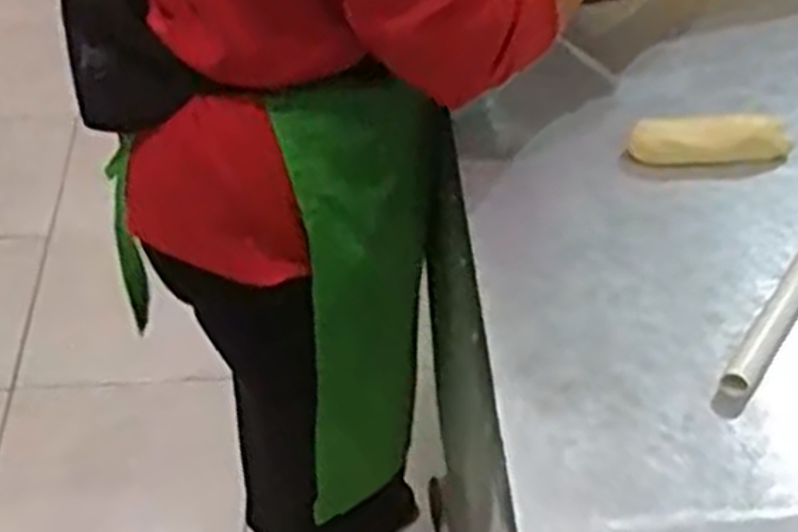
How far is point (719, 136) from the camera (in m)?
0.86
